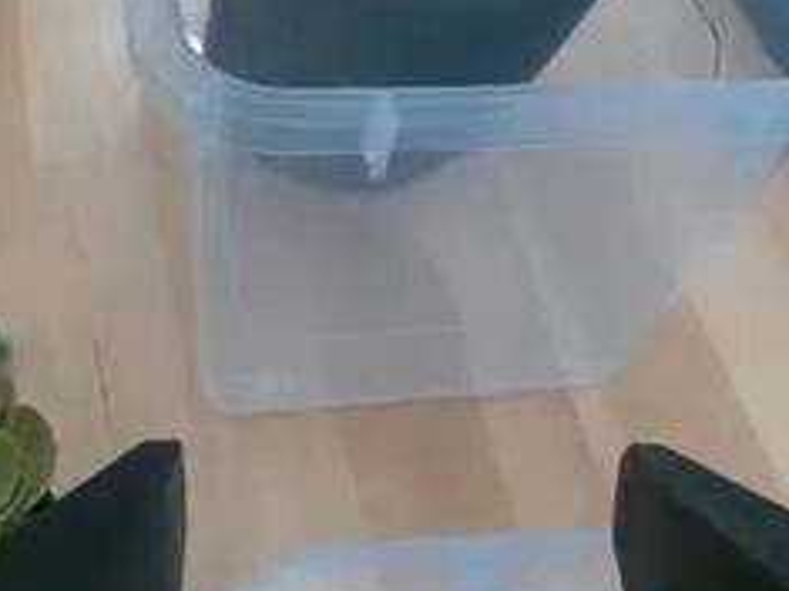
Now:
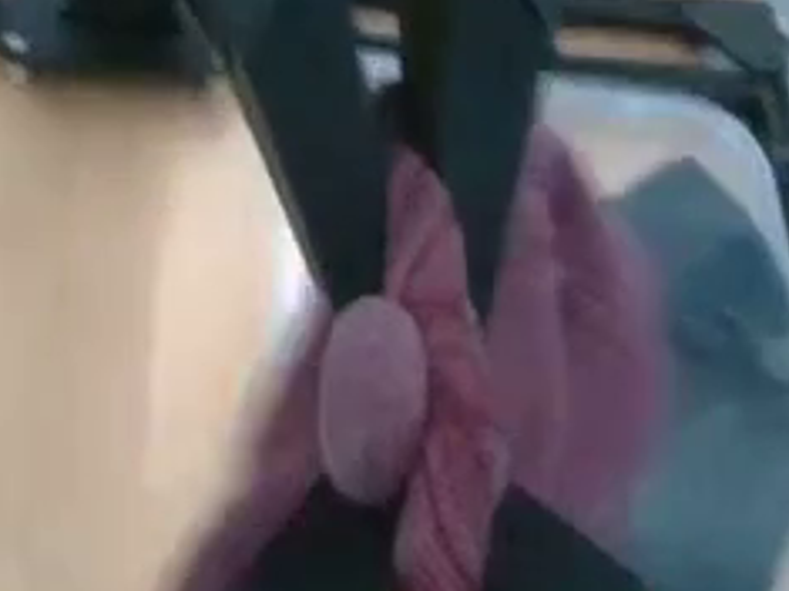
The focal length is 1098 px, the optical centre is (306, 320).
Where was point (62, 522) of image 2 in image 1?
out of view
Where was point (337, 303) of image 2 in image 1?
moved
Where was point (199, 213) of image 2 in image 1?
out of view
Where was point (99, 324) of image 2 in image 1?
out of view
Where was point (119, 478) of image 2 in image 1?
out of view
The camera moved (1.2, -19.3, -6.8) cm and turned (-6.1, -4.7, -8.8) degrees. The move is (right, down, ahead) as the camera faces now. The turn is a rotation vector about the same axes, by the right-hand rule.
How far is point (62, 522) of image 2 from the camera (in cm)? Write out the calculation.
In image 1: out of view, so can't triangulate
Depth ≈ 46.9 cm
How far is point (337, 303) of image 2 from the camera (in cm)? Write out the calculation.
In image 1: it moved, so can't triangulate
Depth ≈ 11.5 cm
